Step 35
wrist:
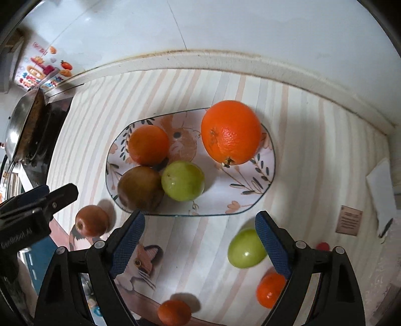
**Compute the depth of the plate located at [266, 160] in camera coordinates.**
8.0 inches.

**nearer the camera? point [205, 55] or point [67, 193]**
Point [67, 193].

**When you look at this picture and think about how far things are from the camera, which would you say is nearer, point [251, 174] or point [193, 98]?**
Point [251, 174].

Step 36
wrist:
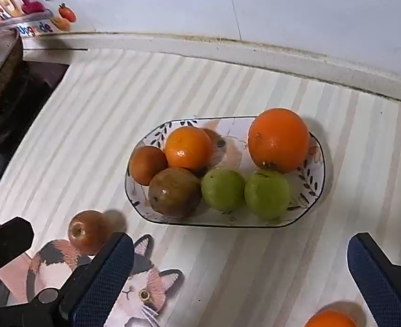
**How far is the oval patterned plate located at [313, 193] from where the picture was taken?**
13.1 inches.

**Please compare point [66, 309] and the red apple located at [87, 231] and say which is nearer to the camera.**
Point [66, 309].

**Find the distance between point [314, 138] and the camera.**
14.1 inches.

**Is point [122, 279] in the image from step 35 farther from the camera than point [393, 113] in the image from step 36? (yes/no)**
No.

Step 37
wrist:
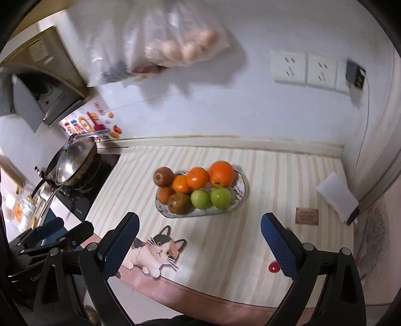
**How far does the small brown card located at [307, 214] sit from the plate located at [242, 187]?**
8.3 inches.

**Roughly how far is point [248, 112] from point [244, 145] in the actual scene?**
5.3 inches.

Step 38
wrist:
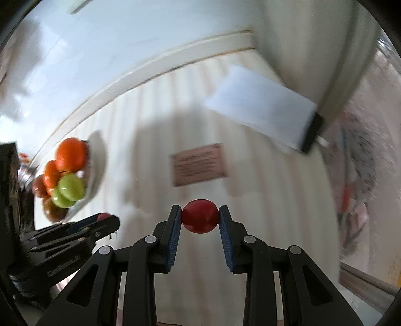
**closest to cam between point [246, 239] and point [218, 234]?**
Point [246, 239].

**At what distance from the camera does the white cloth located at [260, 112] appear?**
7.5 inches.

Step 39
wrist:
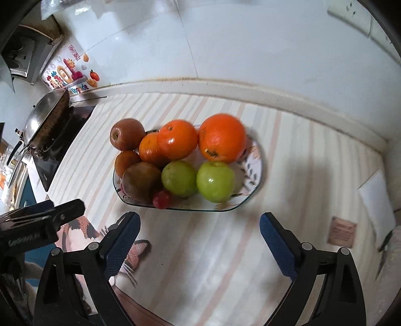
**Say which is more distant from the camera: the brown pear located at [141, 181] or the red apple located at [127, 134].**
The red apple.

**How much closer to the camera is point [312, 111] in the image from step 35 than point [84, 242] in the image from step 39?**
1.5 inches.

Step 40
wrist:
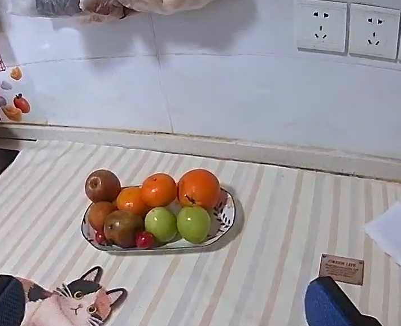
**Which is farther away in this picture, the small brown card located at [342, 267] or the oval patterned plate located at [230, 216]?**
The oval patterned plate.

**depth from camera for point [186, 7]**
19.8 inches.

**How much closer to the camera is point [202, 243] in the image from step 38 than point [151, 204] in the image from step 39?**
2.2 inches.

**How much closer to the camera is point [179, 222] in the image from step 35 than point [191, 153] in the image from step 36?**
5.6 inches.

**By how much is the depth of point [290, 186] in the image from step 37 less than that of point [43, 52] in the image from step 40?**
12.9 inches.

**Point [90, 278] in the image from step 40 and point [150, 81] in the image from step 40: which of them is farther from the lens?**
Point [150, 81] in the image from step 40.

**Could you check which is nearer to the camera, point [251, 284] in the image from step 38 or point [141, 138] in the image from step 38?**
Point [251, 284] in the image from step 38.

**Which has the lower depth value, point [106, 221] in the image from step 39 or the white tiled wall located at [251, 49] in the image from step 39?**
The white tiled wall located at [251, 49] in the image from step 39.

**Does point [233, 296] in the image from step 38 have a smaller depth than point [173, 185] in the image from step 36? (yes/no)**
Yes.

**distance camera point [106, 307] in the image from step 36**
3.5 inches.

